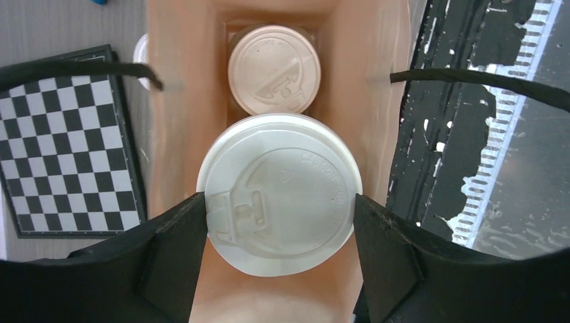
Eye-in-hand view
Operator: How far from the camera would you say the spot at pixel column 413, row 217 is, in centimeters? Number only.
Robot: 39.3
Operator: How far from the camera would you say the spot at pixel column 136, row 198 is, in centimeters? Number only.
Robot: 47.9
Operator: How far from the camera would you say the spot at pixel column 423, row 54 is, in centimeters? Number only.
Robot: 35.2
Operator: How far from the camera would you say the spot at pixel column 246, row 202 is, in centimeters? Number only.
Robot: 14.5
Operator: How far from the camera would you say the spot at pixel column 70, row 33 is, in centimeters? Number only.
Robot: 47.0
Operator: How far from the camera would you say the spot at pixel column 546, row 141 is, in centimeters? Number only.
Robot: 33.6
